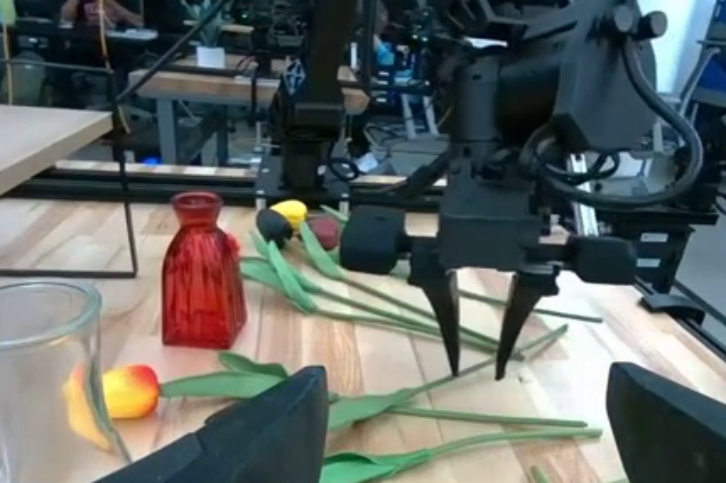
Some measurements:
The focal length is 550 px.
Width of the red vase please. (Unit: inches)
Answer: 2.1 inches.
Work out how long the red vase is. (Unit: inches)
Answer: 4.7 inches.
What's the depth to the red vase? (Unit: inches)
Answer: 15.9 inches.
